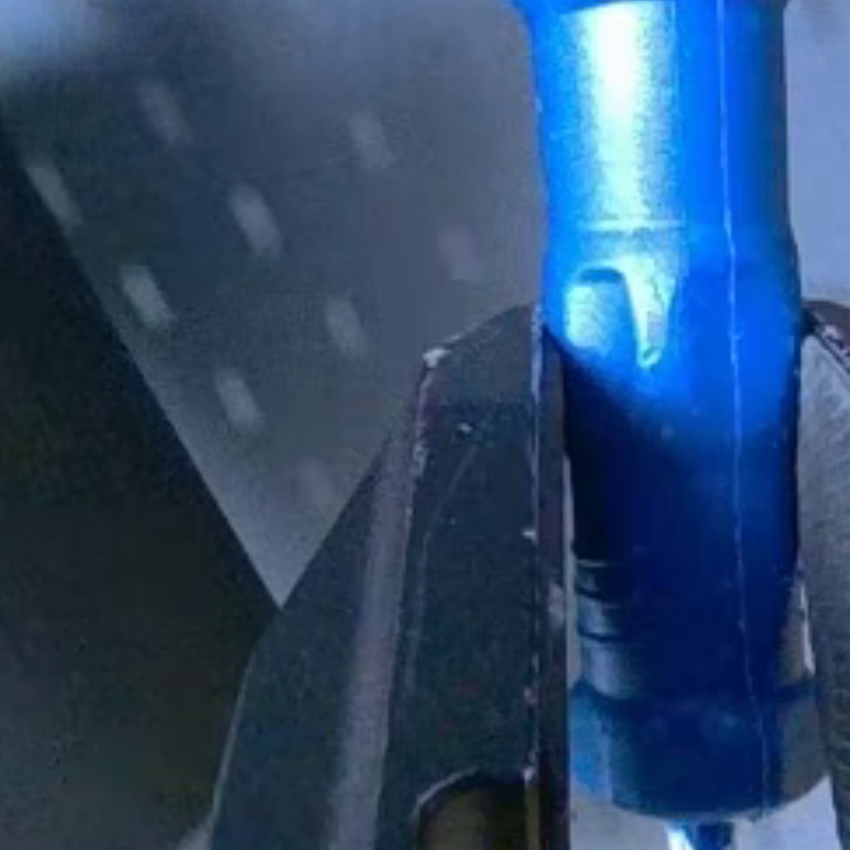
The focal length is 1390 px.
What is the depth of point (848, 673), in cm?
8.0
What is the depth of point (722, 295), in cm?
9.3
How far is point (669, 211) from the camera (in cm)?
9.4
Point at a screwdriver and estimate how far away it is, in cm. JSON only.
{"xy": [652, 152], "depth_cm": 9.5}
